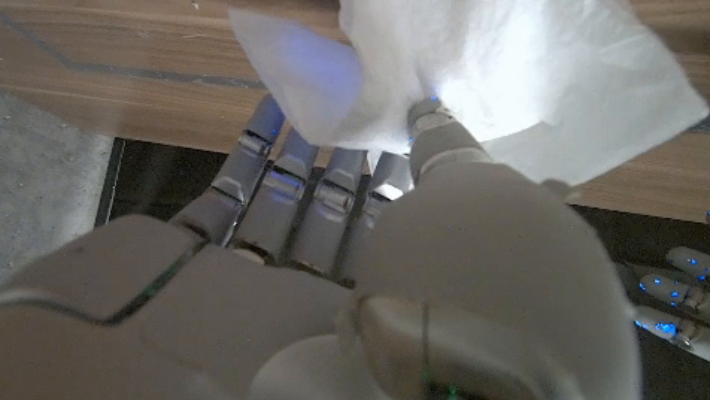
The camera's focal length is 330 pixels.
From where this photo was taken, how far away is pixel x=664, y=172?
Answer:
around 379 mm
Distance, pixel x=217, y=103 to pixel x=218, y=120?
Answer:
around 56 mm
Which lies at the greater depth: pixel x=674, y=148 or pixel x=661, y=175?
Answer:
pixel x=661, y=175
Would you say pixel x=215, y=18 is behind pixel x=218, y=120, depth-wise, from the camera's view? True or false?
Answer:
false
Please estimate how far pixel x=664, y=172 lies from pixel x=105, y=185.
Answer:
around 874 mm
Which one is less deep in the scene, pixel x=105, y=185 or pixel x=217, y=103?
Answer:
pixel x=217, y=103
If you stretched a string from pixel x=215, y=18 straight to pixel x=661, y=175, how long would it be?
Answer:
around 469 mm
